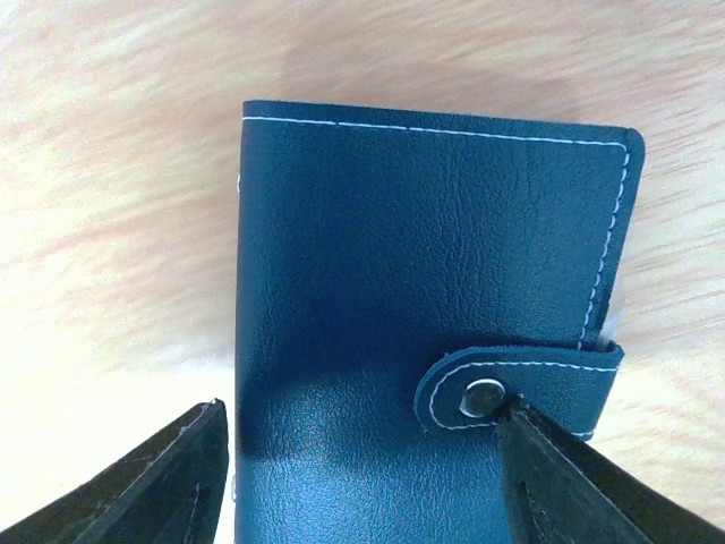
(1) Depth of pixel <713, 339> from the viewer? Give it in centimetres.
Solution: 10.5
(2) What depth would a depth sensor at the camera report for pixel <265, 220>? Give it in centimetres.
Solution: 8.2
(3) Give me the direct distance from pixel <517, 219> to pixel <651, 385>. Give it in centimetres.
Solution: 6.3
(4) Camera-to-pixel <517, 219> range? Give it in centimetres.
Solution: 8.2
